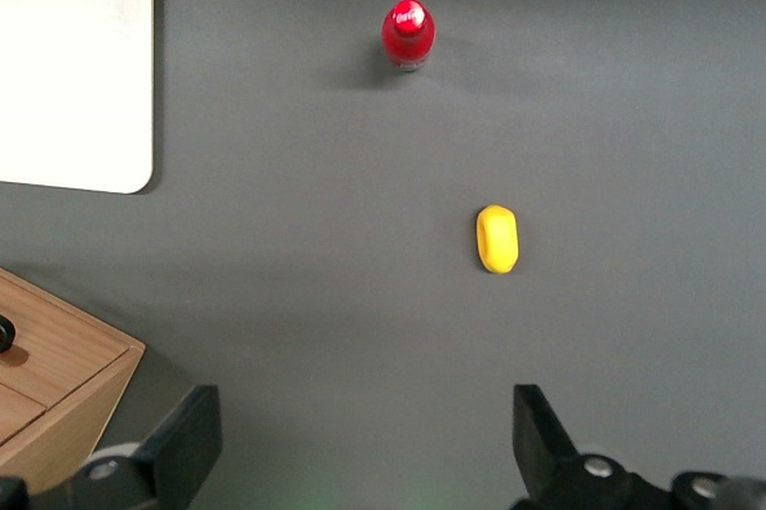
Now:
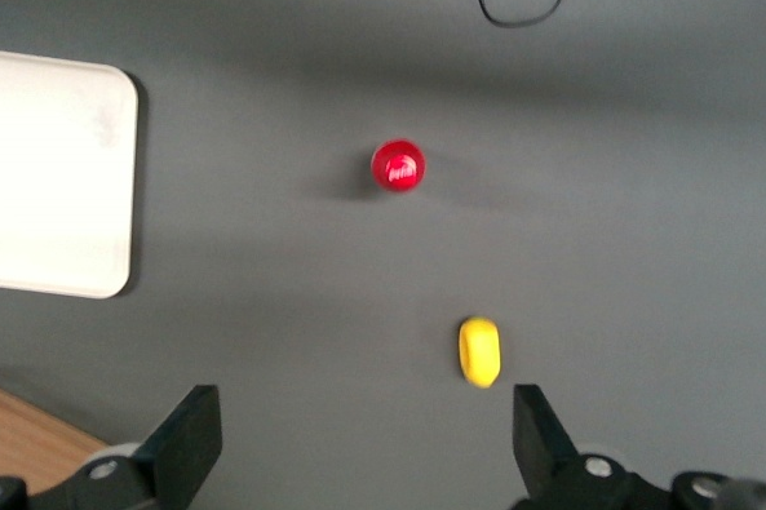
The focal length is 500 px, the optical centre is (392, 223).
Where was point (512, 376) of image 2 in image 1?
[530, 264]
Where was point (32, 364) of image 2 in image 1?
[66, 262]
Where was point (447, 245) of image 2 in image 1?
[461, 132]
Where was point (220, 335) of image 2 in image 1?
[241, 229]
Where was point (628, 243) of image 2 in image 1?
[647, 125]
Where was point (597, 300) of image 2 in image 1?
[616, 186]
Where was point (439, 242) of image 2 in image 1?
[454, 129]
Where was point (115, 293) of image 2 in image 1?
[139, 190]
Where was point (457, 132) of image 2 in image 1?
[469, 14]
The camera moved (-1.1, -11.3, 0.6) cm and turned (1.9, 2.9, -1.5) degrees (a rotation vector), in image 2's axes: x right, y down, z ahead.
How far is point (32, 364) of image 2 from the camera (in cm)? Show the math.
Match in image 1: (66, 262)
Lens distortion: small
With the camera's turn undone = (66, 262) rotated by (-1.9, -2.9, 1.5) degrees = (26, 271)
Disparity in y = 271 - 364 = -93 px
Pixels from centre = 271 - 223 = 48 px
Depth = (focal length * move down - pixels from centre * move ahead) / disparity = (500 * (-11.3) - 48 * 0.6) / (-93) = (-5650 - 28.8) / (-93) = -5678.8 / (-93) = 61.1 cm
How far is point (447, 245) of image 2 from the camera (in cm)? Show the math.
Match in image 1: (461, 132)
Lens distortion: small
With the camera's turn undone = (461, 132) rotated by (-1.9, -2.9, 1.5) degrees = (437, 151)
Disparity in y = 151 - 245 = -94 px
Pixels from centre = 151 - 223 = -72 px
Depth = (focal length * move down - pixels from centre * move ahead) / disparity = (500 * (-11.3) - (-72) * 0.6) / (-94) = (-5650 - (-43.2)) / (-94) = -5606.8 / (-94) = 59.6 cm
